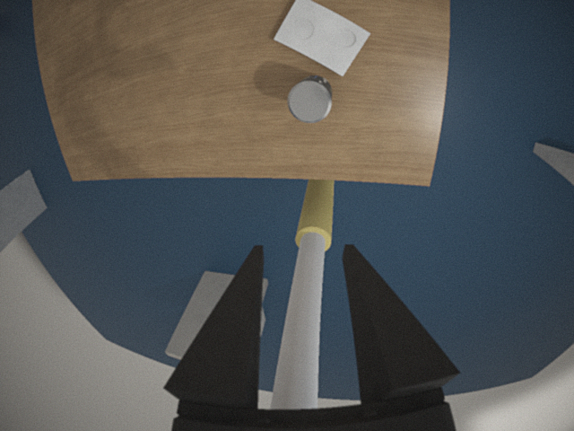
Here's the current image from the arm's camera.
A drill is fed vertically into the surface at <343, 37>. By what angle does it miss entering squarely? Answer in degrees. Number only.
1

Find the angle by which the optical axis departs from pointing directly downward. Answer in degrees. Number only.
37

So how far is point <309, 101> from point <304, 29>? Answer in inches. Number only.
6.2

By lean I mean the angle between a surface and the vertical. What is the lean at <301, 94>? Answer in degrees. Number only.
90

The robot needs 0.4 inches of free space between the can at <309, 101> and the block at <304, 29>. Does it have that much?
Yes

